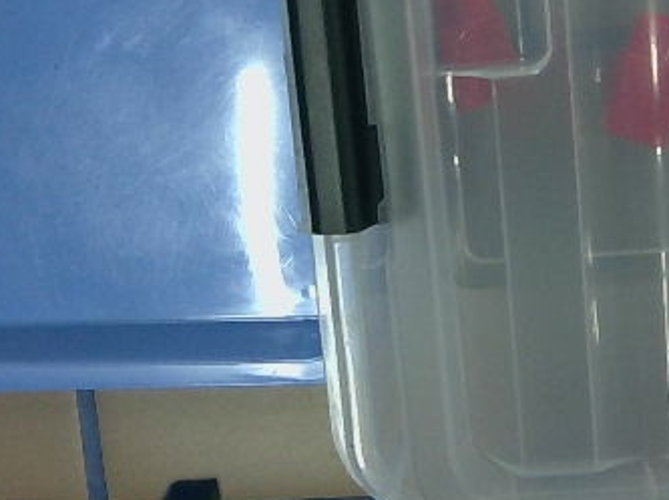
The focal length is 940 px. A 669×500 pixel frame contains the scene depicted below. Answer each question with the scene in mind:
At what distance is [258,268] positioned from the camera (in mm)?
488

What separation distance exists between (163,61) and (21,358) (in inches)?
6.44

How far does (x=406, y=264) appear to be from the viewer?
0.958 feet

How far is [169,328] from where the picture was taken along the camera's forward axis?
0.50 metres

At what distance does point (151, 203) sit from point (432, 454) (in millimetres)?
235

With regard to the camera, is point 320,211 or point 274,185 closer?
point 320,211

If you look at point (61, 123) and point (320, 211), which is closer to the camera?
point (320, 211)

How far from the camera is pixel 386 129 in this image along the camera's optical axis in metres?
0.28

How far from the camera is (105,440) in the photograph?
0.53m

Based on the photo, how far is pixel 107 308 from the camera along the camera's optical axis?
506mm

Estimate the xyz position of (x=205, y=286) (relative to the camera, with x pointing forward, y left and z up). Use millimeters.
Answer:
(495, 65, -18)

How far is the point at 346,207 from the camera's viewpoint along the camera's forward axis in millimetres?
281

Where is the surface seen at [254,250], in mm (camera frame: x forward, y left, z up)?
(486, 40, 0)

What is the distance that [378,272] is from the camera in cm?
29.4

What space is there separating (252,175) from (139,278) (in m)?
0.08

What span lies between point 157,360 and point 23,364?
0.216 feet

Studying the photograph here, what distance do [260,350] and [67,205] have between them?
122 mm

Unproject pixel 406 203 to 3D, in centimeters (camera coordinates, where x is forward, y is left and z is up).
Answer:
(28.6, -2.2, 1.4)

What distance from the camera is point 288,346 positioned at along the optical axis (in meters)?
0.48

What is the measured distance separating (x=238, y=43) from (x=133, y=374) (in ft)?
0.56
